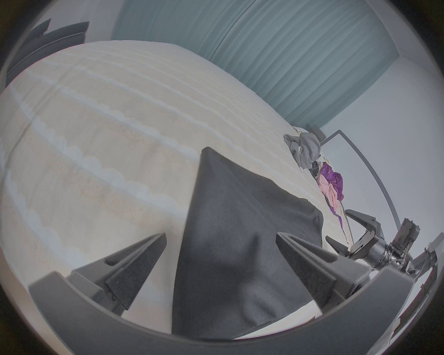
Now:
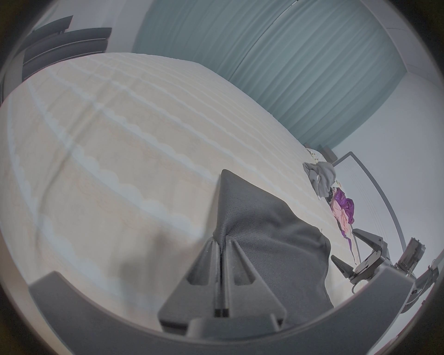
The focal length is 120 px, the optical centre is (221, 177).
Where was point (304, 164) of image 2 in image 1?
[285, 136]
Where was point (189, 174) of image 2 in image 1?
[117, 124]
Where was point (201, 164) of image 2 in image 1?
[134, 116]
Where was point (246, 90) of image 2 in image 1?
[228, 70]
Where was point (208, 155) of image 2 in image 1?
[146, 109]
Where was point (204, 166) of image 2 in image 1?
[137, 118]
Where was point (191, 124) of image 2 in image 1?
[138, 87]
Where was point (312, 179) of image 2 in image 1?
[293, 150]
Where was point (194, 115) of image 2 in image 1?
[144, 81]
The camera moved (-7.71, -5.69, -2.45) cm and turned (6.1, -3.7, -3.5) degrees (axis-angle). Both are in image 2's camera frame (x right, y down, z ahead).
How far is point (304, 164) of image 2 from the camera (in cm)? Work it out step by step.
Same point in image 1: (285, 136)
Lens distortion: too large to triangulate
Depth by eye ≈ 55.2 cm
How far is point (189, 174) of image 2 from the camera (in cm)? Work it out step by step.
Same point in image 1: (117, 124)
Lens distortion: too large to triangulate
Depth by eye ≈ 15.2 cm
